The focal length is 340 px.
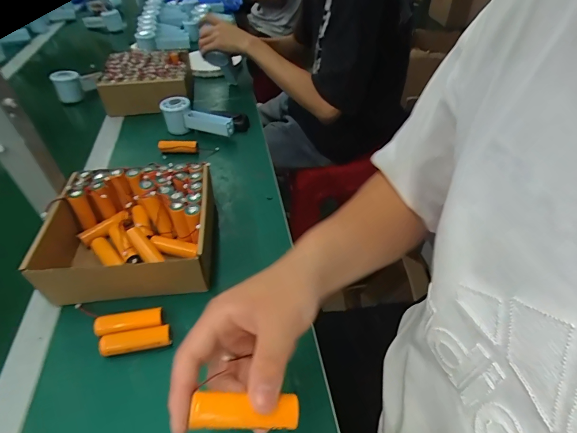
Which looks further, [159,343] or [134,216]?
[134,216]

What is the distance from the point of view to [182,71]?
785mm

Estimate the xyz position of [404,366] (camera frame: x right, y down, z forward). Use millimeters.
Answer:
(132, 172, 395)

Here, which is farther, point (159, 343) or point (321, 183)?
point (321, 183)

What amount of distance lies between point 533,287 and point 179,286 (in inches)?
13.88

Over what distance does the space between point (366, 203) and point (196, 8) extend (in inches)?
49.42

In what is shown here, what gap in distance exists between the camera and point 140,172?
1.625 feet

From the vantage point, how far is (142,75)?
740 millimetres

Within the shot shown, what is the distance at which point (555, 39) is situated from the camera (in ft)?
0.699

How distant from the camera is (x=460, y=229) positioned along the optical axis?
0.284m

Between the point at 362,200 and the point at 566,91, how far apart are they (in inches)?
8.70

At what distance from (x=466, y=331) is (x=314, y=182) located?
72.3cm

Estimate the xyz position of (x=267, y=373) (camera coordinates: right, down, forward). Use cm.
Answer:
(-1.5, 10.7, 23.6)

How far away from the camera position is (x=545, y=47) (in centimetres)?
21.7

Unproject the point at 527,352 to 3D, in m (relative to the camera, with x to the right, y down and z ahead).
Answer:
(0.162, 0.092, 0.233)

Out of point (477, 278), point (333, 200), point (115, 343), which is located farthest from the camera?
point (333, 200)

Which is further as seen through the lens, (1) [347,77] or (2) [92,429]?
(1) [347,77]

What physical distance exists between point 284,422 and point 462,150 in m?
0.248

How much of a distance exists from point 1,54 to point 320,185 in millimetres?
1024

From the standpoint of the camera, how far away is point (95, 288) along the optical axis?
0.403 meters

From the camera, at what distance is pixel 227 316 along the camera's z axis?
0.265 m

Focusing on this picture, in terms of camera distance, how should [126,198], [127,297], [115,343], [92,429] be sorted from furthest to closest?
[126,198] > [127,297] > [115,343] > [92,429]

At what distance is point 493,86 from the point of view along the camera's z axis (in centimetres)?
25.1
